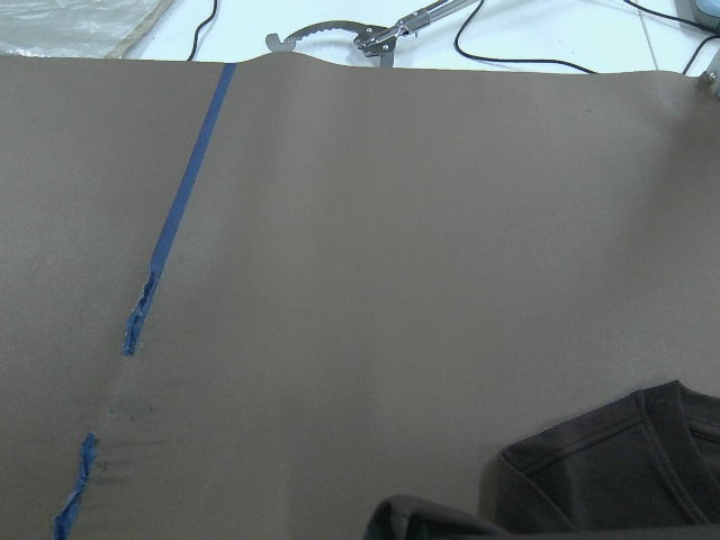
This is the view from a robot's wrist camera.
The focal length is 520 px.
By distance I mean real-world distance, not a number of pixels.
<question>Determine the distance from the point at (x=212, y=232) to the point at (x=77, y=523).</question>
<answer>17.5 cm.</answer>
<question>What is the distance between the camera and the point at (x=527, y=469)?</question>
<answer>25.2 cm.</answer>
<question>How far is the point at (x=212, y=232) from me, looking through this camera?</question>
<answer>33.7 cm.</answer>
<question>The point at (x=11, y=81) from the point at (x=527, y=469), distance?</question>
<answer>47.9 cm.</answer>
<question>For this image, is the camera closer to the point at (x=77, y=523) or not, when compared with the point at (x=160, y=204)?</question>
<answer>Yes.</answer>
